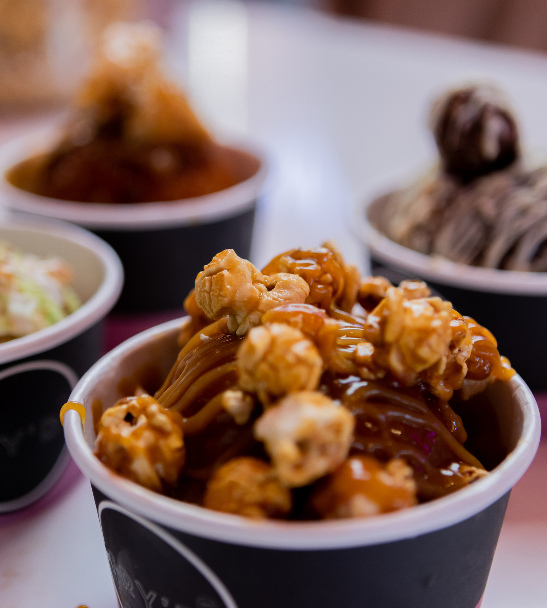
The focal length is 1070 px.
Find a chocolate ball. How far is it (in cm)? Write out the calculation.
Location: (474, 132)
Opposite edges: (465, 88), (483, 174)
Size in pixels = √((483 - 465)² + (174 - 88)²) = 88 px
Physical size ≈ 2.9 cm
Distance from the camera = focal length · physical size / size in pixels = 1070 · 2.9 / 88 = 35.3 cm
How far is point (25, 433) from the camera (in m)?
0.271
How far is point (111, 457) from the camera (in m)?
0.211
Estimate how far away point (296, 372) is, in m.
0.199
